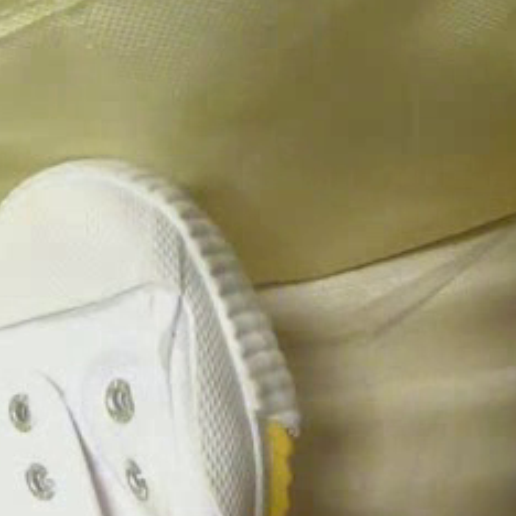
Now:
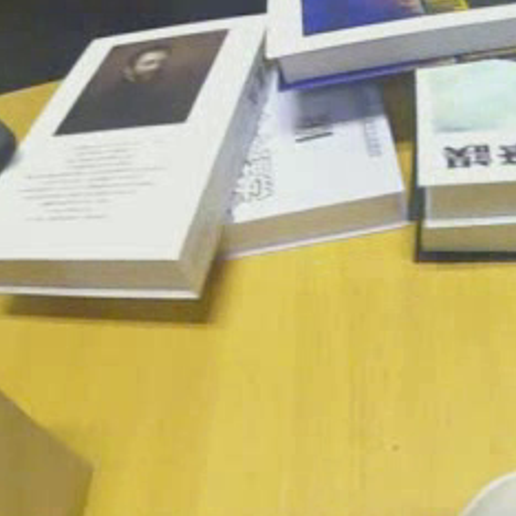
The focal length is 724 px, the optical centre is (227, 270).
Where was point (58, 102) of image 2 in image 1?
out of view
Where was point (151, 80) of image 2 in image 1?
out of view
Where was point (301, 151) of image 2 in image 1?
out of view
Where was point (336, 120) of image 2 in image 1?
out of view
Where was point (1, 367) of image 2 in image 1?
hidden
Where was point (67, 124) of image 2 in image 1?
out of view
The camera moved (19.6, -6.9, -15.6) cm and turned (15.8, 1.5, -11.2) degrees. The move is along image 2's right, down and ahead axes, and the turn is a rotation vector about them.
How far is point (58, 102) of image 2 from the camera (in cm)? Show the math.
Same point in image 1: out of view, so can't triangulate
Depth ≈ 54.8 cm
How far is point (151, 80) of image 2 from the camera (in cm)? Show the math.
Same point in image 1: out of view, so can't triangulate
Depth ≈ 52.7 cm
